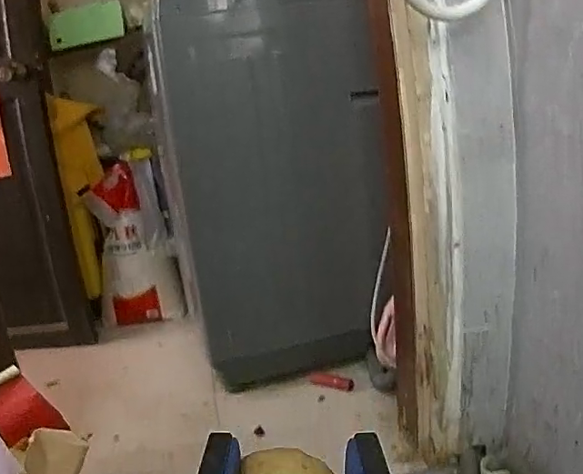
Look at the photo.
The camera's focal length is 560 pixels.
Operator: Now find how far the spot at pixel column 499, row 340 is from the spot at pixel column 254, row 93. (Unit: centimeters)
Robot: 61.9 cm
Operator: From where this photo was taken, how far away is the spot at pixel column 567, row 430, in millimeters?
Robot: 669 mm
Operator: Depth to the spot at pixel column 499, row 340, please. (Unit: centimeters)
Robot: 81.9 cm
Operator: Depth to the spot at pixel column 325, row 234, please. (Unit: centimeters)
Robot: 113.2 cm
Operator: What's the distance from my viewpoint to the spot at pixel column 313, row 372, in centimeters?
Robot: 121.6 cm
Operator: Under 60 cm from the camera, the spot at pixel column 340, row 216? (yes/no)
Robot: no
